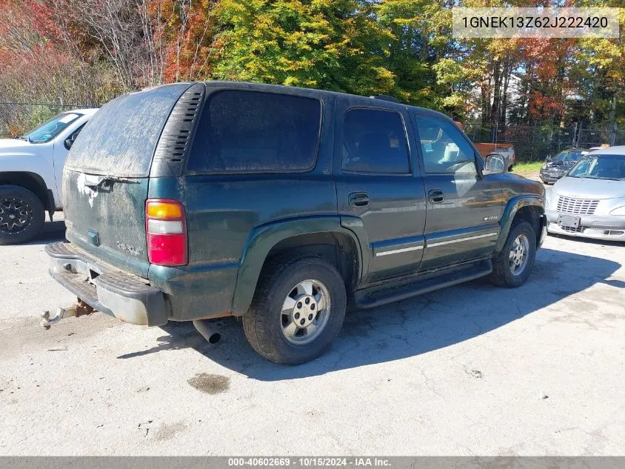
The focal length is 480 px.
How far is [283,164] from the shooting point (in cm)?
337

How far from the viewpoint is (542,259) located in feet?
23.6

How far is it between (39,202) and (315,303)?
5.23 meters

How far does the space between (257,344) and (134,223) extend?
1.19 m

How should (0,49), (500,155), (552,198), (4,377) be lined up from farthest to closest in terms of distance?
1. (0,49)
2. (552,198)
3. (500,155)
4. (4,377)

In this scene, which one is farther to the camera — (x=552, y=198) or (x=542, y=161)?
(x=542, y=161)

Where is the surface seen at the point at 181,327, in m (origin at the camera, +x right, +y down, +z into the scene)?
(-1.15, 0.81, 4.22)

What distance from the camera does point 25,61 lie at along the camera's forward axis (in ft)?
54.7

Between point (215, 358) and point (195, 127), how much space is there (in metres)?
1.76

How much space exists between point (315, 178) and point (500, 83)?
26373 millimetres

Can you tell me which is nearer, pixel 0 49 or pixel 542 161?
pixel 0 49

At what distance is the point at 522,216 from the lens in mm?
5858

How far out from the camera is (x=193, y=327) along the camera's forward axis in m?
4.20

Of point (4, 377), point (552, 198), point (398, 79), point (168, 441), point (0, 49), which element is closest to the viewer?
point (168, 441)

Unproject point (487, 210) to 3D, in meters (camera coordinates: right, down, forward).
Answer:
(1.82, -0.25, 5.00)

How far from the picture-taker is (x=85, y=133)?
12.9 ft

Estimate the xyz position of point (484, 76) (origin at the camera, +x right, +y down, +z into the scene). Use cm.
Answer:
(874, -800, 2440)

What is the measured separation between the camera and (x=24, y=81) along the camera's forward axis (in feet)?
53.0

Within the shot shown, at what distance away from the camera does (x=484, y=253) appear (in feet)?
16.9

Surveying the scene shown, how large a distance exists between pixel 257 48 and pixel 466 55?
1149cm

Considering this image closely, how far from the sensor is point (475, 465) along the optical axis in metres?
2.57

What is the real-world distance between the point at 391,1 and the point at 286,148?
70.9 ft

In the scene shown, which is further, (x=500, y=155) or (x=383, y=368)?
(x=500, y=155)
